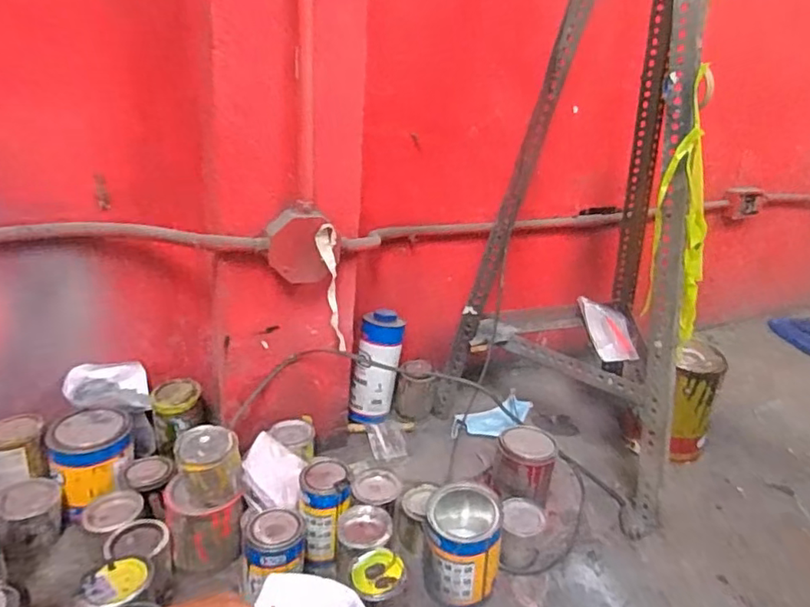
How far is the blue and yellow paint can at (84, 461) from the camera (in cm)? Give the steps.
Edges: (80, 410), (80, 514)
True size ~ 15.0 cm
Size in pixels = 514 - 410 = 104 px
Focal length ~ 580 px
Distance from the camera = focal length * true size / size in pixels = 580 * 15.0 / 104 = 83.7 cm
